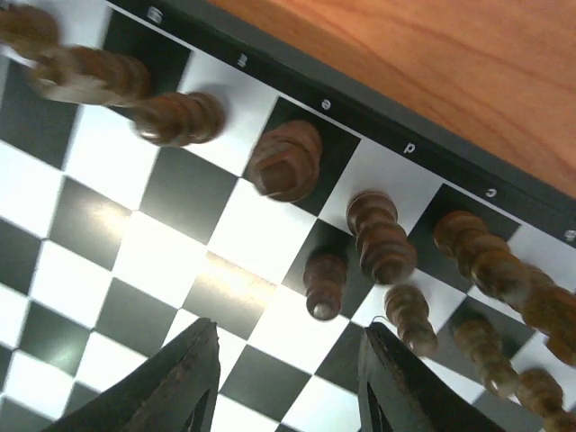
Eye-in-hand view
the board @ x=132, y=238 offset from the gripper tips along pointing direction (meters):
0.05
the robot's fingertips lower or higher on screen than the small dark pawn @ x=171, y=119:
lower
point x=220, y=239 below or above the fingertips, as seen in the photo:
above
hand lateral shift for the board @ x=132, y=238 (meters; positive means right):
-0.06
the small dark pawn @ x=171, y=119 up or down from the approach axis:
up
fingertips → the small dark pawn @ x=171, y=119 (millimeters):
66
